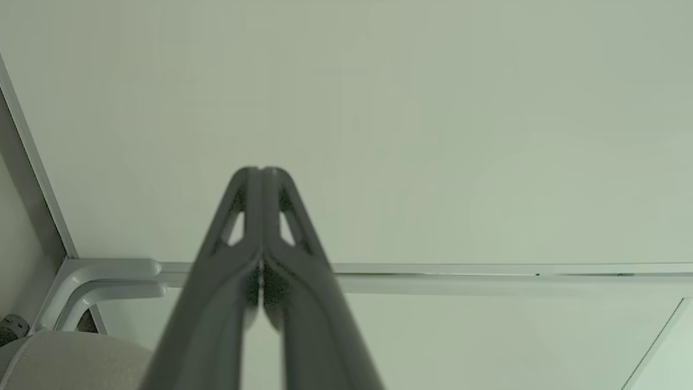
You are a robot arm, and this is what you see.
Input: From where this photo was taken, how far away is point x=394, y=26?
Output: 0.682 meters
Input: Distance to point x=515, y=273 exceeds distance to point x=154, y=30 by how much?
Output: 0.277 meters
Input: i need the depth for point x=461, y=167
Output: 0.809 meters
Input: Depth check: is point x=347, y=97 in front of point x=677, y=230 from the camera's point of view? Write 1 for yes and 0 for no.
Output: 1
